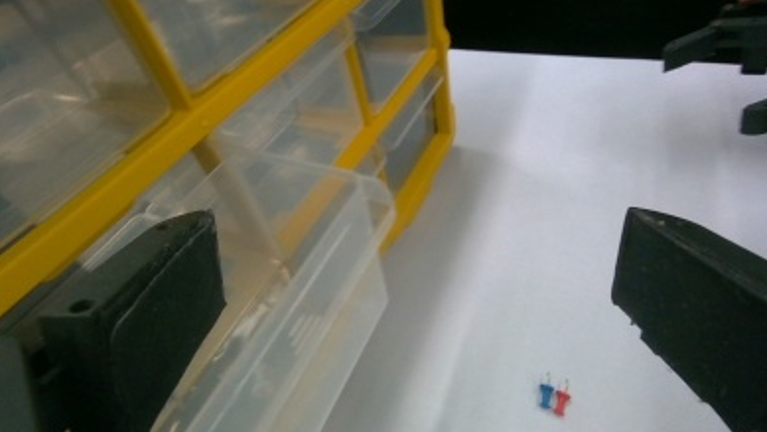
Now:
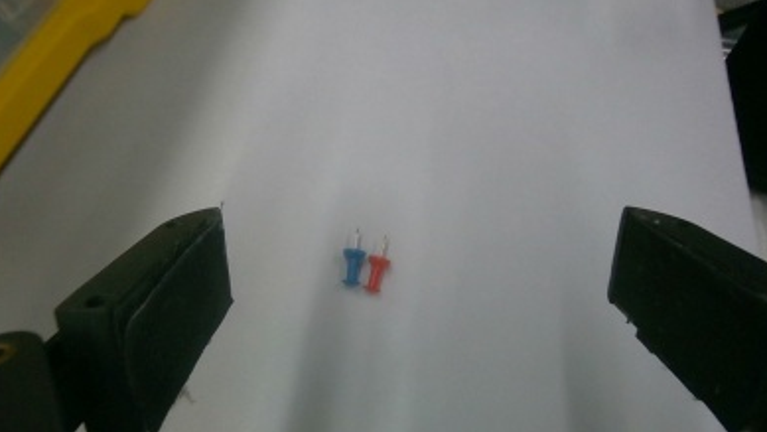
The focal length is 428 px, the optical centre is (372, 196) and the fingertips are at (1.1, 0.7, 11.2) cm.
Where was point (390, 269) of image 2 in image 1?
[570, 401]
